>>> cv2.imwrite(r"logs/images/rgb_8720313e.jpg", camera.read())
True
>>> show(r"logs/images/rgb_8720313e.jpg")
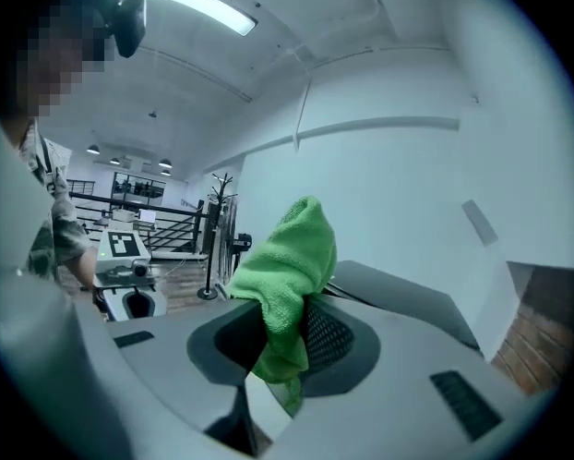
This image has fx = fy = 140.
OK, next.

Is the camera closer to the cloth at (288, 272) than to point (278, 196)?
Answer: Yep.
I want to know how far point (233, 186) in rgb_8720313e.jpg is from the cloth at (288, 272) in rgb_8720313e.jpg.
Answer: roughly 2.38m
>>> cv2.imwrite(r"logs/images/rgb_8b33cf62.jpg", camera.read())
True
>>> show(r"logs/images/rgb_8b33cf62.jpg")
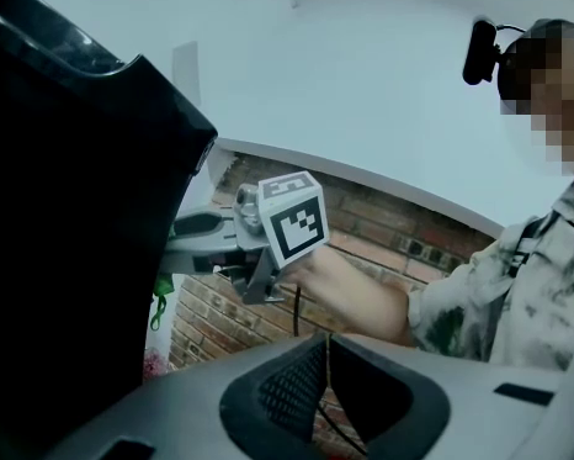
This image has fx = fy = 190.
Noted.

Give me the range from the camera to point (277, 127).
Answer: Depth: 0.50m.
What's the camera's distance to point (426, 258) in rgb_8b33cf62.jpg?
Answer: Close to 0.44m.
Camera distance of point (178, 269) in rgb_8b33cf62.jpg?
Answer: Somewhere near 0.17m.
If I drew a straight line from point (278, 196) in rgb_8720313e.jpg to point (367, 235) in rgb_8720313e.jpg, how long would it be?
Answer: Best guess: 0.86m.
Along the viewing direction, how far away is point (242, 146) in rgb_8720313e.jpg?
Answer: Approximately 1.88m.
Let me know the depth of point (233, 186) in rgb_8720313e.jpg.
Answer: Roughly 2.17m from the viewpoint.
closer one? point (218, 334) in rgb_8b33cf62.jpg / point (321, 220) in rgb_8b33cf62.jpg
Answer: Should be point (321, 220) in rgb_8b33cf62.jpg.
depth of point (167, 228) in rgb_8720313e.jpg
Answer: About 3.06m.
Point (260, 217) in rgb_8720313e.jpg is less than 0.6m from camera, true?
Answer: Nope.
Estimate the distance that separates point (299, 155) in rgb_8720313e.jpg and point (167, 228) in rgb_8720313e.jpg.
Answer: About 3.87m.
